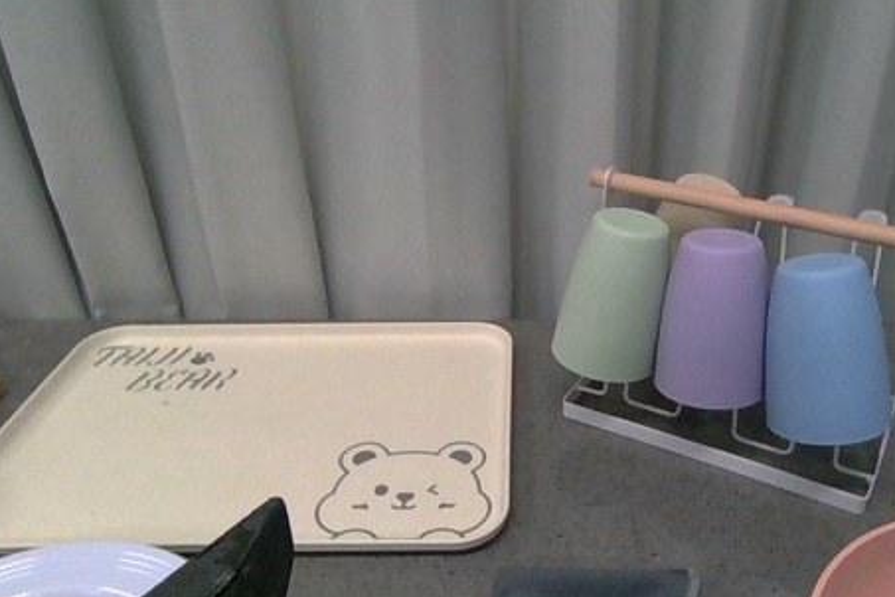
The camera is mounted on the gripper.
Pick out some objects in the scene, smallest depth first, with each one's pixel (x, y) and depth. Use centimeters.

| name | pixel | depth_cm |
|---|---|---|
| blue cup | [826, 382] | 47.9 |
| purple cup | [710, 352] | 51.5 |
| green cup | [611, 303] | 53.9 |

